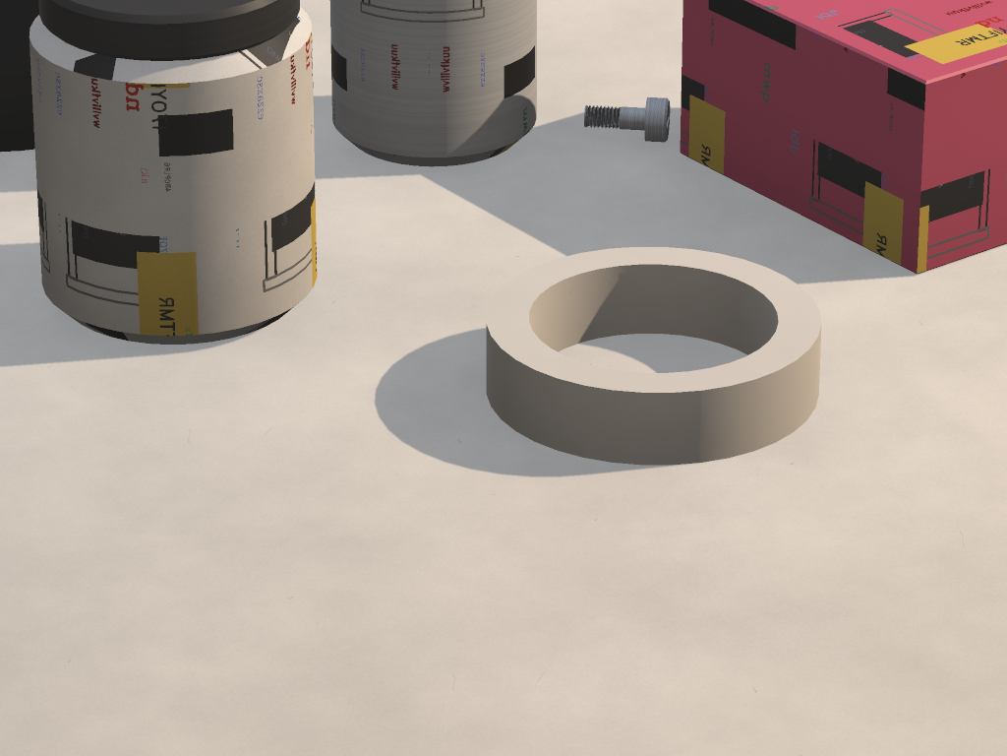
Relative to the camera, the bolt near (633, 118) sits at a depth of 1.5 metres.
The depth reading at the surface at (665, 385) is 1.3 metres.
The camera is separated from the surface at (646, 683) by 1.2 metres.
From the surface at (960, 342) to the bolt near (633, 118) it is 0.2 metres.
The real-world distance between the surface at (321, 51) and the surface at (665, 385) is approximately 0.3 metres.
